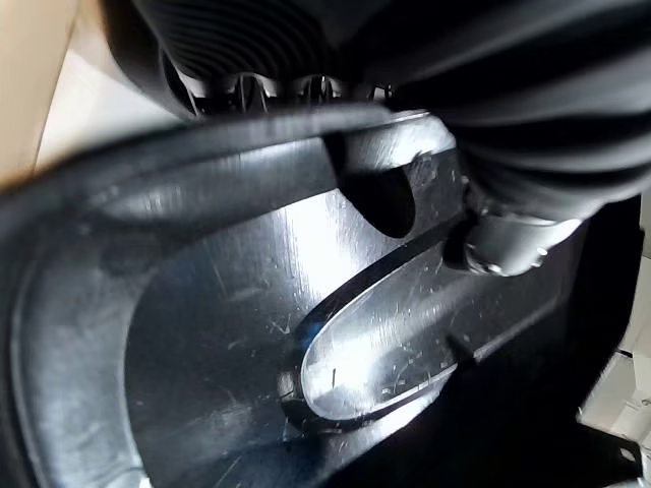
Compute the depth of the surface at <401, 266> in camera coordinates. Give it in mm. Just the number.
125

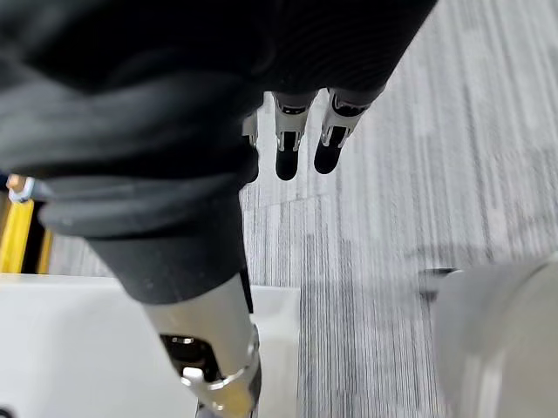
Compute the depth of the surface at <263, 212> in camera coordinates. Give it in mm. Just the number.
808

